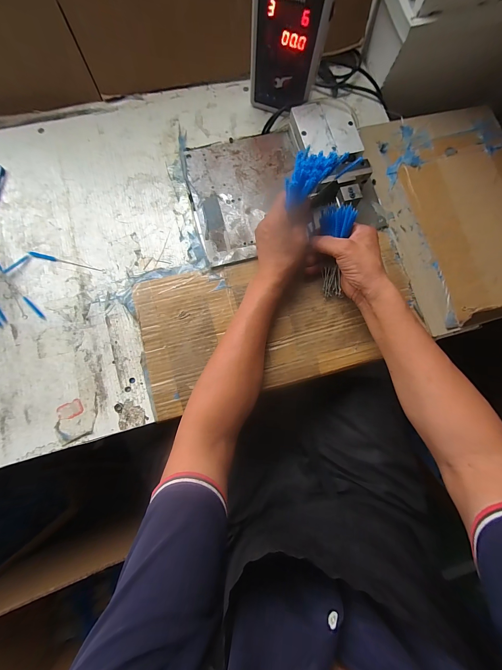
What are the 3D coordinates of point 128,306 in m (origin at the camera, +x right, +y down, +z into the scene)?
(-0.199, -0.046, 0.418)

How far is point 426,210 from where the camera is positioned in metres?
0.461

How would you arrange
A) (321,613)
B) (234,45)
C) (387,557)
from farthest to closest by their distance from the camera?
(234,45) → (387,557) → (321,613)

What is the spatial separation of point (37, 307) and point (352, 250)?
19.21 inches

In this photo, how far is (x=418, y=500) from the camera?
1.461 feet

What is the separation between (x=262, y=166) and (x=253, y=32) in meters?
0.178

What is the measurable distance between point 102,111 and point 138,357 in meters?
0.479

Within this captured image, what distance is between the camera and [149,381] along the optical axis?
0.403 meters

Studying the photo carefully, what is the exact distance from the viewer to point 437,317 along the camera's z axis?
43.3cm

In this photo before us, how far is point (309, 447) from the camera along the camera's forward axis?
48.3cm

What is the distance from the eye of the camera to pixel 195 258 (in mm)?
437

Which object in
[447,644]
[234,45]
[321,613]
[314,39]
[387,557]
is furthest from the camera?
[234,45]

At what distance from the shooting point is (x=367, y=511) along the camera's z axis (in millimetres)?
372

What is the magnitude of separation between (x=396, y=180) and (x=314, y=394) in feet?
1.393

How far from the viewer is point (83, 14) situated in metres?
0.400

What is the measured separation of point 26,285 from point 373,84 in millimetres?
749

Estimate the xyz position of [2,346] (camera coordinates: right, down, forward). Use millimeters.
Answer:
(-391, 17, 405)

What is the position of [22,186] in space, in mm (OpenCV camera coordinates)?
(-403, -262, 447)

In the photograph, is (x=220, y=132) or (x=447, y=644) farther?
(x=220, y=132)

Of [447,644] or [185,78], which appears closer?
[447,644]

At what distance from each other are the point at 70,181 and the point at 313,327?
0.499m

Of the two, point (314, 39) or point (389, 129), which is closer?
point (314, 39)

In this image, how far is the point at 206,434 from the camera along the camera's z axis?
0.320 m
